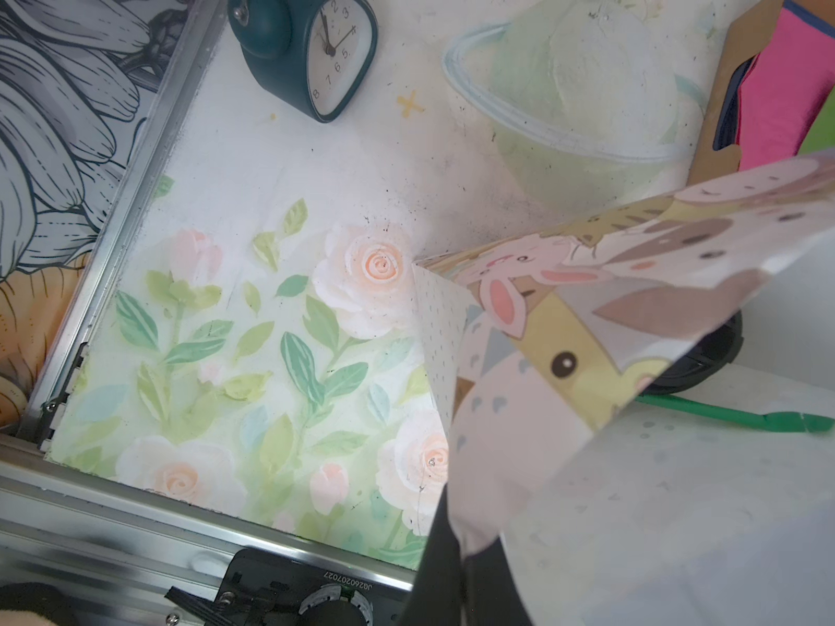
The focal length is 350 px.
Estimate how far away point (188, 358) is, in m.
0.281
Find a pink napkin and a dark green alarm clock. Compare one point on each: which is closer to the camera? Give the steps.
Pink napkin: pixel (795, 72), depth ≈ 32.3 cm
Dark green alarm clock: pixel (308, 42), depth ≈ 21.6 cm
Compare the depths: 21.6 < 32.3
Closer to the camera: dark green alarm clock
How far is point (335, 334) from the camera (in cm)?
30.1
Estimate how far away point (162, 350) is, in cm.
27.7
